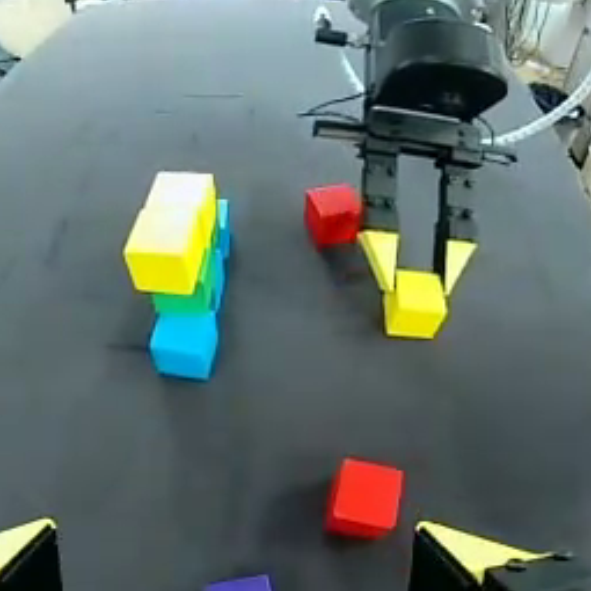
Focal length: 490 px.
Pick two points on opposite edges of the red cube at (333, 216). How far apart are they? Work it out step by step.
True size: about 4.3 cm
Opposite edges: (329, 185), (337, 245)
Apparent size = sqrt((337 - 329)^2 + (245 - 185)^2) = 61 px
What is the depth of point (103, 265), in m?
0.34
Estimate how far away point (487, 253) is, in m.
0.33
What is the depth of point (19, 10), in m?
1.22
